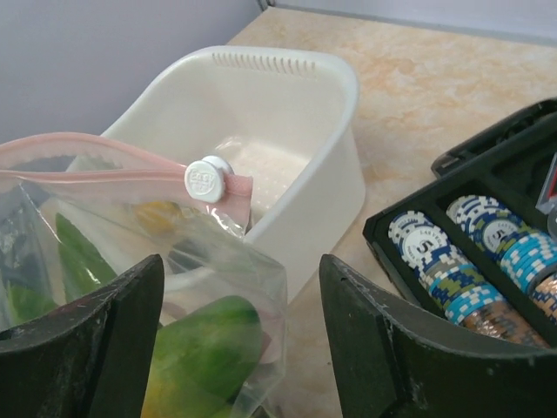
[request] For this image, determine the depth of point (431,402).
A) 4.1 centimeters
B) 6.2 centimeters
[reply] B) 6.2 centimeters
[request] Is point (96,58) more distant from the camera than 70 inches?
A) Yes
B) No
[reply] B) No
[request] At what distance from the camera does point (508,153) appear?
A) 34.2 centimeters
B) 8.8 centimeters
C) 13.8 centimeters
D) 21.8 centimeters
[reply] A) 34.2 centimeters
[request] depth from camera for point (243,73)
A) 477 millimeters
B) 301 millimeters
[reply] A) 477 millimeters
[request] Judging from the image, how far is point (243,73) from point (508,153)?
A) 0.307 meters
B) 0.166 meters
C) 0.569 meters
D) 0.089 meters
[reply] A) 0.307 meters
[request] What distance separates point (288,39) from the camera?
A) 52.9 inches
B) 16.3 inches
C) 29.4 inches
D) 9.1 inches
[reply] C) 29.4 inches
